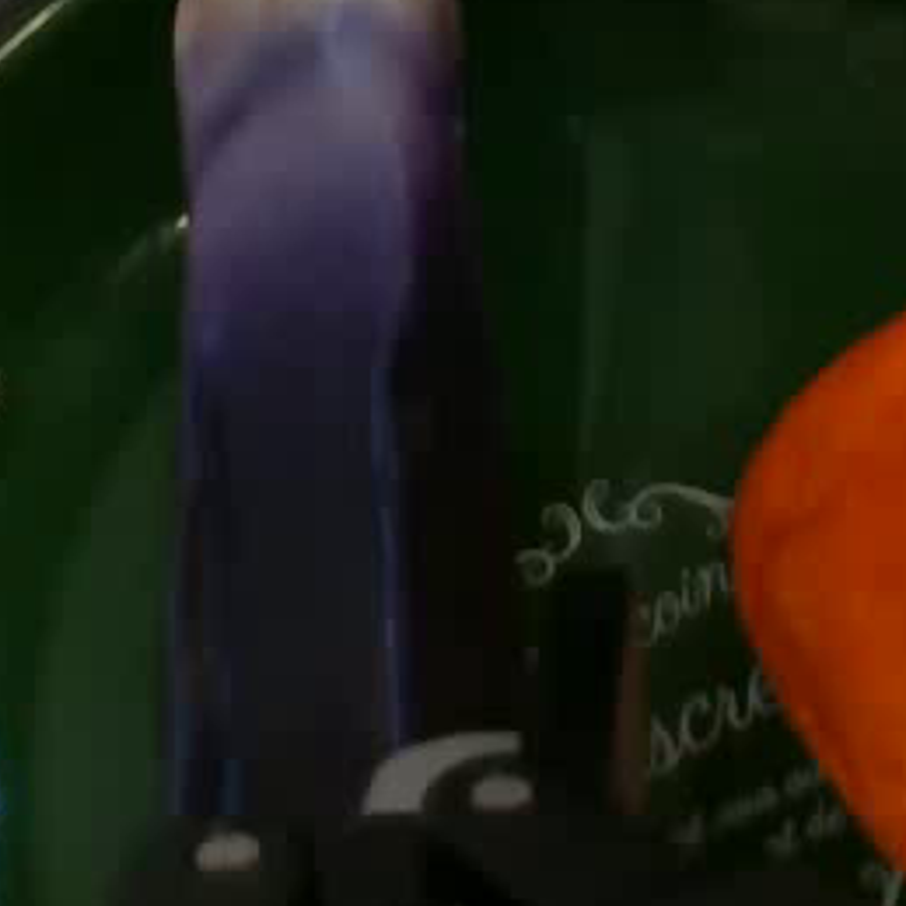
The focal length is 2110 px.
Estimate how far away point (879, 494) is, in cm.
20.0
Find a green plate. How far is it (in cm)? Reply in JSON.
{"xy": [841, 36], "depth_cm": 24.9}
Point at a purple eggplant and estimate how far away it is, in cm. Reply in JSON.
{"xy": [344, 613], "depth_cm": 21.8}
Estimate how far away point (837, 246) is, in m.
0.250
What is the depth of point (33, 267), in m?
0.257
